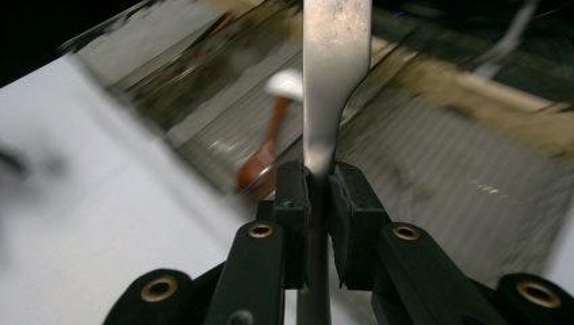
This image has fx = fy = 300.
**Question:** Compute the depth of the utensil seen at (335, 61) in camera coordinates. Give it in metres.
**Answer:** ~0.085 metres

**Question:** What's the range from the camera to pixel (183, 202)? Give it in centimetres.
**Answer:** ~30.3 centimetres

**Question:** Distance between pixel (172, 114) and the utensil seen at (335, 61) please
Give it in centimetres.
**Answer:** ~32.0 centimetres

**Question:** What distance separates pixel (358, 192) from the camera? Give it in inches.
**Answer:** ~3.1 inches

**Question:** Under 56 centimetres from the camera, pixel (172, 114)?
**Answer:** yep

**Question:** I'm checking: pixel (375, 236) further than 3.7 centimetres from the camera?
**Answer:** yep

